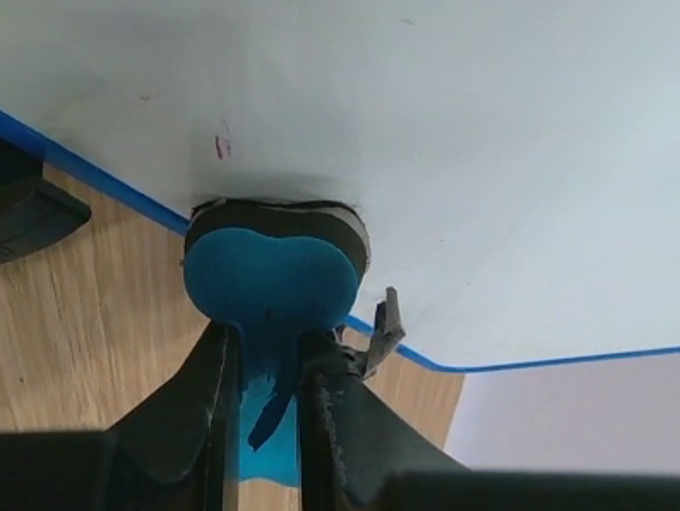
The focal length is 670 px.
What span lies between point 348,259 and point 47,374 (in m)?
0.09

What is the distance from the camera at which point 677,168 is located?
134 millimetres

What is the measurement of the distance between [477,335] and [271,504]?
0.15 metres

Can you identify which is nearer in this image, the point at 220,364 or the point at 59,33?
the point at 59,33

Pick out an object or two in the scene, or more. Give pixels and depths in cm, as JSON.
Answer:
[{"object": "blue eraser", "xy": [268, 275], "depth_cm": 12.7}]

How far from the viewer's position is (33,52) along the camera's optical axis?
0.09 metres

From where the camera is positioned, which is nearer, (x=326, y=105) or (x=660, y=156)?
(x=326, y=105)

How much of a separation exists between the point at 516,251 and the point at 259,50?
0.10 metres

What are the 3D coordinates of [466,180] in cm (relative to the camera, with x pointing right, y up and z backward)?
(2.4, 1.4, -13.1)

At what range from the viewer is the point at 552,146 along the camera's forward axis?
0.12 meters

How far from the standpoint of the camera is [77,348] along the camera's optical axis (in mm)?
173

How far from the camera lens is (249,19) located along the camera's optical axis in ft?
0.29

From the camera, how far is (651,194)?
0.14m

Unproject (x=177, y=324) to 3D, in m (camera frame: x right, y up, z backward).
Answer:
(-0.049, -0.021, -0.200)

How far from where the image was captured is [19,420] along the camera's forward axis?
0.17 m

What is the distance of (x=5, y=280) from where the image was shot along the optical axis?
14.5 cm

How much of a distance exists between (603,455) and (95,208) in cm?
38.3

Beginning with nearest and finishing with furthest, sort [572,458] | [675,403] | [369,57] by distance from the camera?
[369,57], [675,403], [572,458]
